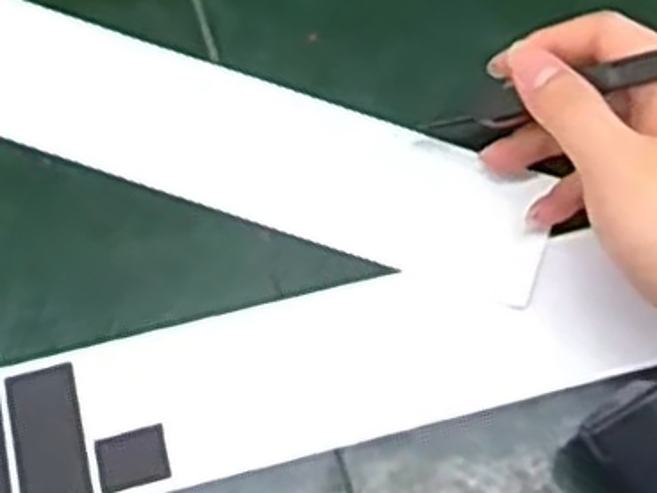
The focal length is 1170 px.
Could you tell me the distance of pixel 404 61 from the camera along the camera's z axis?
1.549 ft

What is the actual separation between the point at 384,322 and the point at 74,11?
0.18 m

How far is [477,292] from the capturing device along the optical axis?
0.44 meters

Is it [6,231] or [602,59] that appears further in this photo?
[6,231]

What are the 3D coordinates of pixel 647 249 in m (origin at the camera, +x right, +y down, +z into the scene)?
(0.102, 0.001, 0.370)

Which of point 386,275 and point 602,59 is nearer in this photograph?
point 602,59

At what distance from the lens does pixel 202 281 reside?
17.63 inches

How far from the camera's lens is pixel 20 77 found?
47.3cm

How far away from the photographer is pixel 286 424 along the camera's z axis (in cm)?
42.3

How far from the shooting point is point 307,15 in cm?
48.1

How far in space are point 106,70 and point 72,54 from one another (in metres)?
0.02

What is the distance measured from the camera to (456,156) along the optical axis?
0.46 metres

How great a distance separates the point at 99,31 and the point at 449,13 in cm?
14.4

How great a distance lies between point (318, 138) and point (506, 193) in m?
0.08

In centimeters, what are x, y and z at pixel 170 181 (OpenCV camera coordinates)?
(-6.2, -2.6, 46.4)

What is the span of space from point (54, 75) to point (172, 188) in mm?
68

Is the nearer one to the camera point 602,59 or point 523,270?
point 602,59

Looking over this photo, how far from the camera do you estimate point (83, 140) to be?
0.47 m

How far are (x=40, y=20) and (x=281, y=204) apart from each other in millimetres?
126

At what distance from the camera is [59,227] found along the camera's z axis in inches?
17.97

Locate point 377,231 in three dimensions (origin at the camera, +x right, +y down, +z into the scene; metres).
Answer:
(0.019, -0.006, 0.452)
